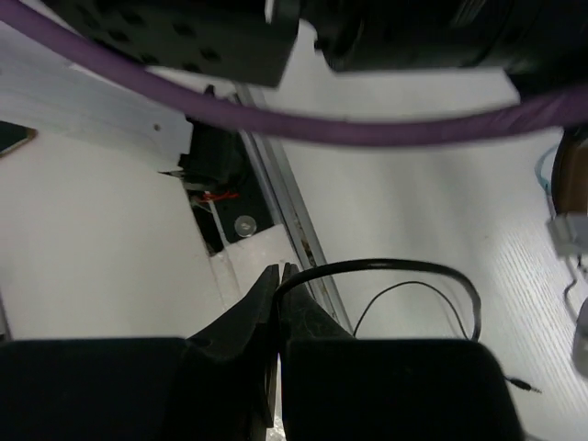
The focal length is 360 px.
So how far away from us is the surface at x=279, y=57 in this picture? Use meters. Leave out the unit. 0.111
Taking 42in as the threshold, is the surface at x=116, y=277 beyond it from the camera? nope
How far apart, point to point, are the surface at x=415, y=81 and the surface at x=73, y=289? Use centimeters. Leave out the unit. 59.1
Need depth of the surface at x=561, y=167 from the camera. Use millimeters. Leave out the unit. 225
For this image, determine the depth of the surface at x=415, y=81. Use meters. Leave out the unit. 0.463
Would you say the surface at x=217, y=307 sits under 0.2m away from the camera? nope
